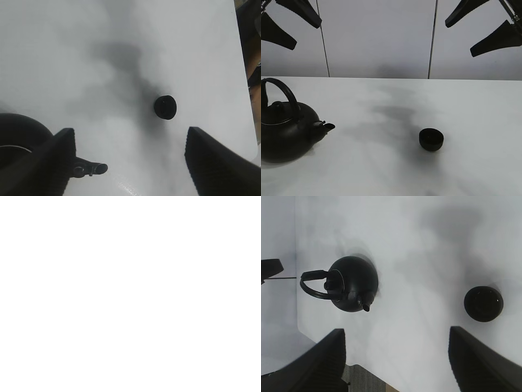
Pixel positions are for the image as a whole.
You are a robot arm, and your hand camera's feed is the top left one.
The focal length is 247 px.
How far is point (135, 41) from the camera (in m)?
0.42
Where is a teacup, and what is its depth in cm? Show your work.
Location: (165, 107)
Edge pixels: (165, 95), (165, 119)
Apparent size = 119 - 95 = 24 px
Physical size ≈ 3.9 cm
Distance from the camera = focal length * physical size / apparent size = 247 * 3.9 / 24 = 40.1 cm
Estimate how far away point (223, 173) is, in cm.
9.2
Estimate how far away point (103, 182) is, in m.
0.36
